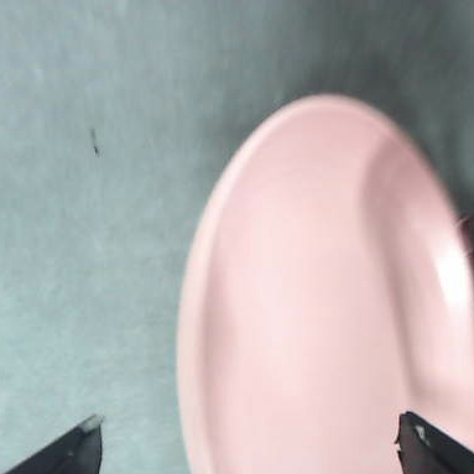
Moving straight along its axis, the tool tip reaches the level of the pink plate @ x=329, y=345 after 0.126 m.
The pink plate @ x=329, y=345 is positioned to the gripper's right.
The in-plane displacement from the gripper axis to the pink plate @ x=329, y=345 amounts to 0.034 m right and 0.039 m down.
